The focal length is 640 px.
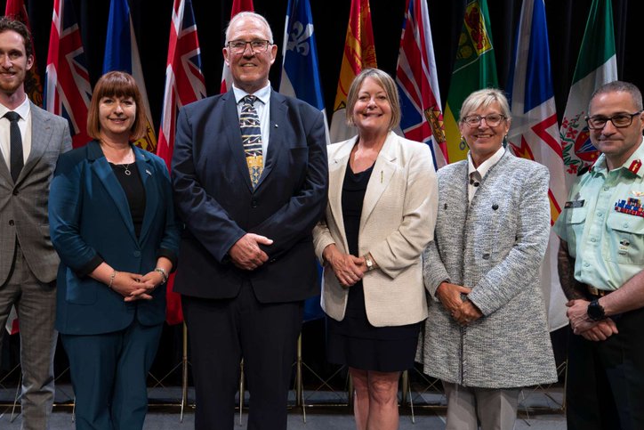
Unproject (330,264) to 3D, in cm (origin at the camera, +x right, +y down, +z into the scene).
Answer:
(3, 19, 241)

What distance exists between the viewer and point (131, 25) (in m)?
3.90

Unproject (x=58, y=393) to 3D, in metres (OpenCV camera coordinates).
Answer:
(-1.74, 1.17, 4.01)

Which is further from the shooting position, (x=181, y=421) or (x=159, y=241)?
(x=181, y=421)

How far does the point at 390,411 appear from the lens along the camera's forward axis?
243 cm

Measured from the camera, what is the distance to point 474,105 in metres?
2.37

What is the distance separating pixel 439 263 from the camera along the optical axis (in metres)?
2.42

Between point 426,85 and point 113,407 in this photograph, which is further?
point 426,85

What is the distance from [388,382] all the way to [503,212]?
2.42 feet

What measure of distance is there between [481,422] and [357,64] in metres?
2.31

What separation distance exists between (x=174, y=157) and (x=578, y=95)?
2882 mm

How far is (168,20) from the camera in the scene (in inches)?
173

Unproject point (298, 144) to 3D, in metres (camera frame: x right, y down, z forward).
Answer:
(-0.09, -0.25, 2.38)

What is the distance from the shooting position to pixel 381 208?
2357 millimetres

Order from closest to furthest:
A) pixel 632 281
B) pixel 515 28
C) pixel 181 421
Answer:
pixel 632 281, pixel 181 421, pixel 515 28

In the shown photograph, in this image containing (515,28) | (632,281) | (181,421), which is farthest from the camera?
(515,28)

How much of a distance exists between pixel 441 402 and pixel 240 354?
2189 millimetres

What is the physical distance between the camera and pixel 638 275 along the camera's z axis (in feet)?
7.04

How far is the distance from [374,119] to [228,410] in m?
1.20

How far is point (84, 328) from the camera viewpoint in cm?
217

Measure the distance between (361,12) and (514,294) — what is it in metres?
2.29

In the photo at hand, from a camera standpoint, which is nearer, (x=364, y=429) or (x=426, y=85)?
(x=364, y=429)

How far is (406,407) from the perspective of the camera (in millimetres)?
4005
